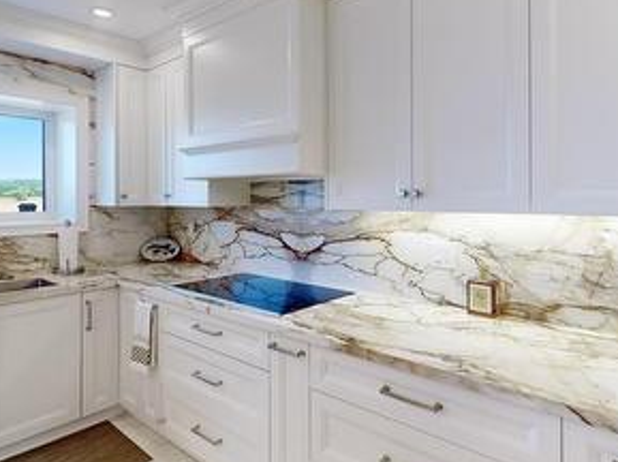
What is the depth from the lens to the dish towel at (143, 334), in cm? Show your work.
Edge pixels: (143, 299), (140, 367)
True span across the line of sight: about 34.4 cm
Span in the image = sqrt((143 - 140)^2 + (367 - 299)^2) = 68 px
Focal length: about 470 px
Depth = focal length * true span / span in the image = 470 * 34.4 / 68 = 237.8 cm
